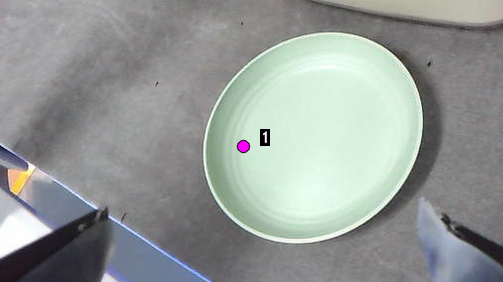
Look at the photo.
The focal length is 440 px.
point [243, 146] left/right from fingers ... 2.4 centimetres left.
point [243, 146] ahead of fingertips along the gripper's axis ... 27.8 centimetres.
